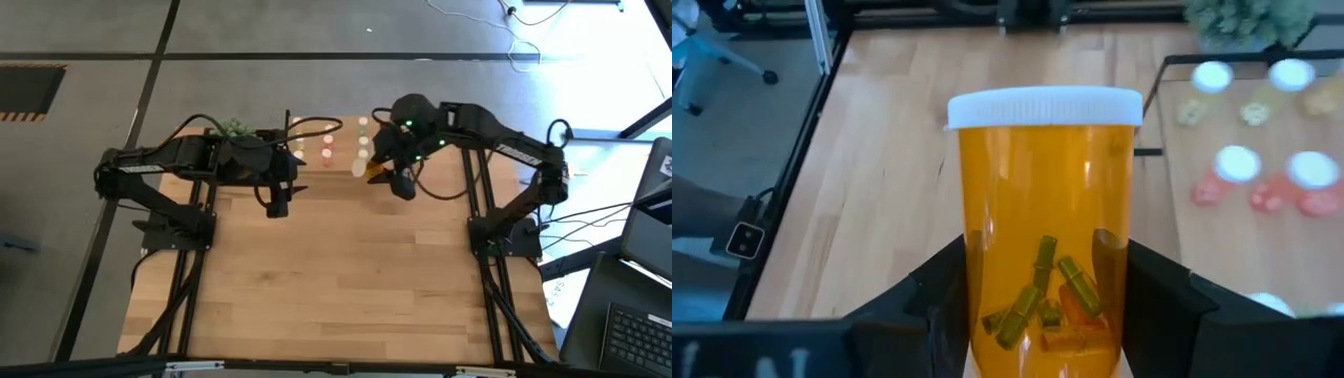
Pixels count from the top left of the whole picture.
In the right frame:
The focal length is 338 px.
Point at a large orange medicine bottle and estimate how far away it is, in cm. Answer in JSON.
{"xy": [1046, 210], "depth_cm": 7.2}
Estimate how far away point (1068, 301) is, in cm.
7.5
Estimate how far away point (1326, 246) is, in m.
0.264
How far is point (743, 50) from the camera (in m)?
1.835
